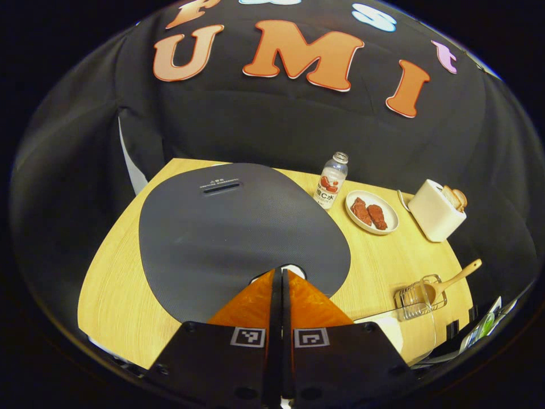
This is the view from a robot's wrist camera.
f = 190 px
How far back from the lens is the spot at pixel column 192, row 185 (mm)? Roughly 217 mm from the viewpoint.
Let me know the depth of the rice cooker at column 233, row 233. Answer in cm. It's roughly 17.9 cm from the lens.
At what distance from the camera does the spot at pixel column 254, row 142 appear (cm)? It's roughly 65.2 cm from the lens.
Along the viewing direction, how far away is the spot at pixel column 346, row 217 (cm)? It's roughly 51.3 cm from the lens.
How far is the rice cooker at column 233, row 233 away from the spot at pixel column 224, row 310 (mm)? Approximately 101 mm.
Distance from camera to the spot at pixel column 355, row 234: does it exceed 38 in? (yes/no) No.
